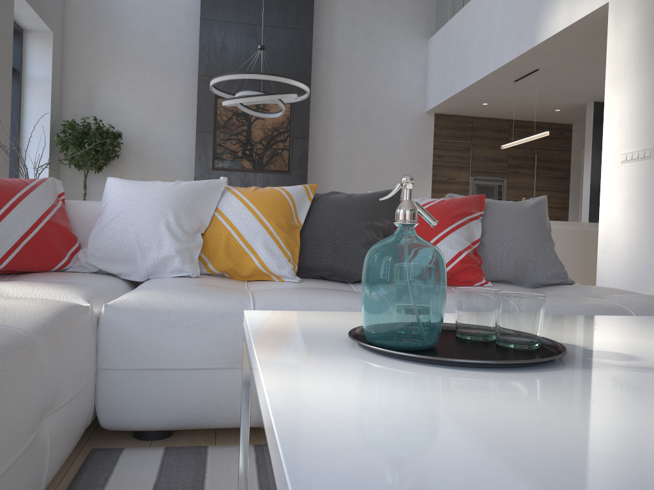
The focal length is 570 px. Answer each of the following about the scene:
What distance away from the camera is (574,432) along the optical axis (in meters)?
0.50

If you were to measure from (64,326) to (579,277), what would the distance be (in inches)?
204

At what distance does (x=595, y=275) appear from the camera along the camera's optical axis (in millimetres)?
5493

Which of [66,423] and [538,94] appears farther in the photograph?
[538,94]

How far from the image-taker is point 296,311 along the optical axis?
122 centimetres

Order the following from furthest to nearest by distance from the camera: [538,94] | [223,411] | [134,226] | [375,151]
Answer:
[375,151] > [538,94] > [134,226] > [223,411]

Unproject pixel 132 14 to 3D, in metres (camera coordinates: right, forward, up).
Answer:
(-2.60, 7.57, 3.09)

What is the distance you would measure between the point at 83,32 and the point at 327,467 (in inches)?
327

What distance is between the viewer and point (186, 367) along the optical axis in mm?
1552

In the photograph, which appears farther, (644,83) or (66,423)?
(644,83)

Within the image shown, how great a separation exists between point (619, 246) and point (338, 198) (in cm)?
272

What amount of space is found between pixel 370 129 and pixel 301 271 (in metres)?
6.21

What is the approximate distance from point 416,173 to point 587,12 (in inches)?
154

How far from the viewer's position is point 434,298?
2.69ft

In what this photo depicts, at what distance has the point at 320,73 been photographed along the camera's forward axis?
8.04m

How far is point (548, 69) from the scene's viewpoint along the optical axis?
6061 mm

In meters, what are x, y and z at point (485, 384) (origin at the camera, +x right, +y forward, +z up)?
(0.18, 0.66, -0.16)

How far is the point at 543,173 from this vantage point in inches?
342

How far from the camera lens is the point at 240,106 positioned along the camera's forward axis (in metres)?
5.84

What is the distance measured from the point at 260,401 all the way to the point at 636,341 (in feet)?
2.36

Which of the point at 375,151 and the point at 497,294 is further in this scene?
the point at 375,151

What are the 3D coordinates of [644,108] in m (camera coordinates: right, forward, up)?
(2.20, 3.93, 0.95)

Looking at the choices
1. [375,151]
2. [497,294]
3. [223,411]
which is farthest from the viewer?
[375,151]
